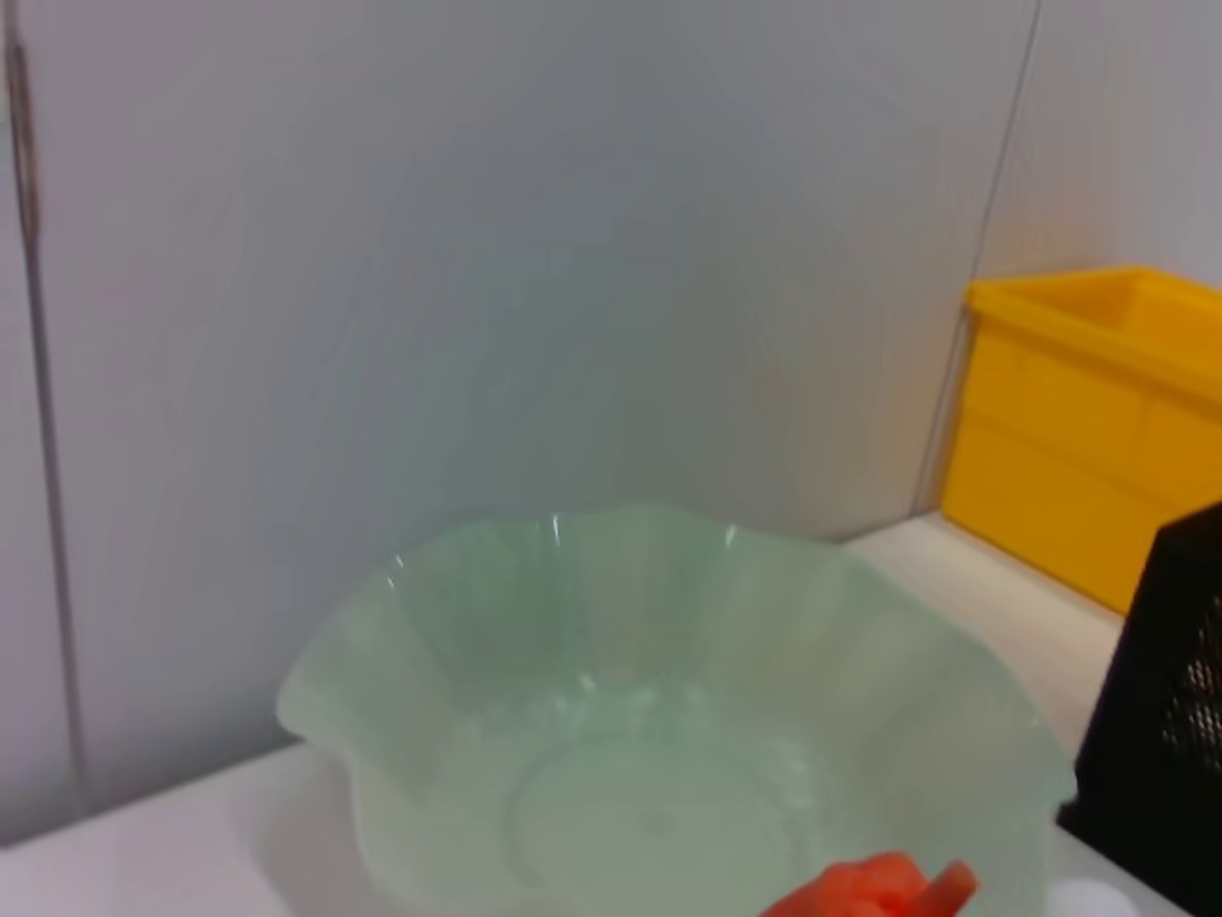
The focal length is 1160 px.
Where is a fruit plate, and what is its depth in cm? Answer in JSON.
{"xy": [631, 747], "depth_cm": 39.1}
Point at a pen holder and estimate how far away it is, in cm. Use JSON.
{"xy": [1169, 709], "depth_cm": 34.5}
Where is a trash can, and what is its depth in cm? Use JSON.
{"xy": [1089, 449], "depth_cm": 50.4}
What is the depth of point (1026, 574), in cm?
53.8
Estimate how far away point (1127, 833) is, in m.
0.364
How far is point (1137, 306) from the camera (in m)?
0.594
